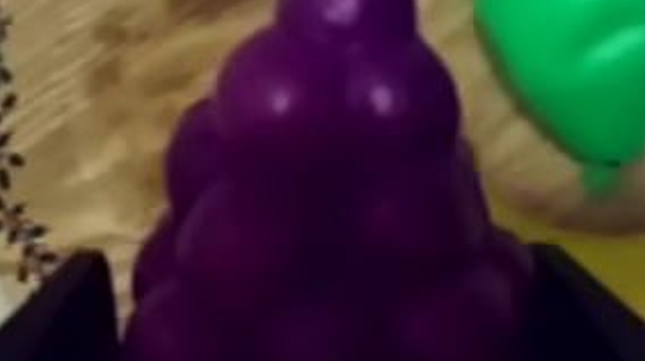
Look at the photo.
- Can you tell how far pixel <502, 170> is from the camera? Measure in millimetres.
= 299
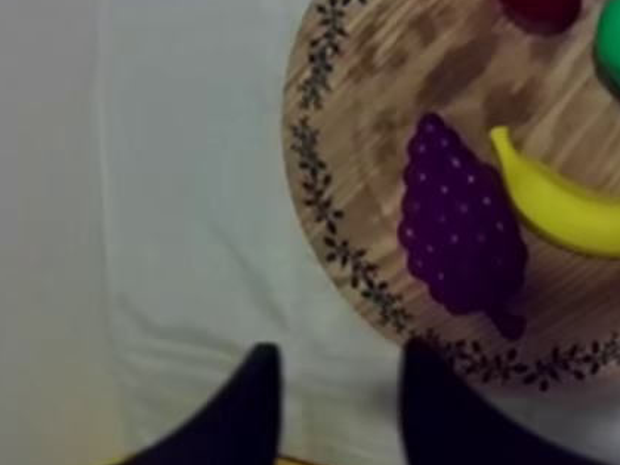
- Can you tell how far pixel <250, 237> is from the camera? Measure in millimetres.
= 439
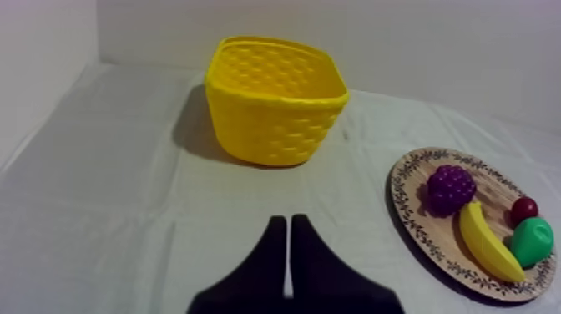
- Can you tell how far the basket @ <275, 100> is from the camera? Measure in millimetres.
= 375
